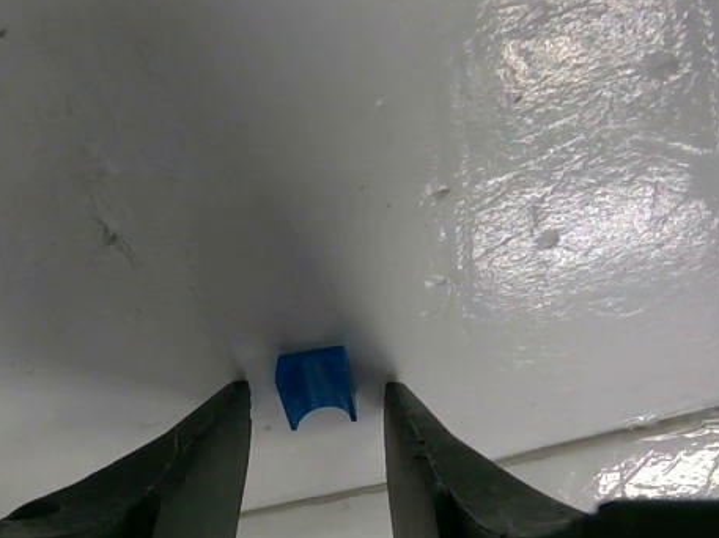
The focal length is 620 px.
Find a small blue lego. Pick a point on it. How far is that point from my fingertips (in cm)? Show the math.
Where the fingertips would meet: pixel (314, 394), depth ≈ 14.9 cm
Small blue lego: pixel (313, 387), depth ≈ 14.1 cm
Ahead = object depth − fingertip depth = 14.1 − 14.9 = -0.8 cm
Right of the fingertips ≈ 0.0 cm
Down from the fingertips ≈ -0.3 cm
Distance = √(ahead² + right² + down²) = √((-0.8)² + 0.0² + (-0.3)²) = 0.9 cm
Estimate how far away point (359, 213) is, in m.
0.127
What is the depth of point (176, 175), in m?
0.120
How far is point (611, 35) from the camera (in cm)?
11.1
